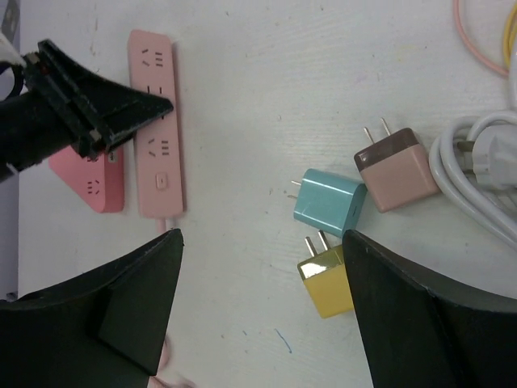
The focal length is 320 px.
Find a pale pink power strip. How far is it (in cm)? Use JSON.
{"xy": [149, 50], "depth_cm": 34.2}
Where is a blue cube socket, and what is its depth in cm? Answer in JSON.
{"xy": [331, 198], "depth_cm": 22.5}
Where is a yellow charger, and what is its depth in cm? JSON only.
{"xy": [321, 272], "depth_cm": 23.2}
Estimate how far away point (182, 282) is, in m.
0.36
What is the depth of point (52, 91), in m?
0.27
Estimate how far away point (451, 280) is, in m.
0.09
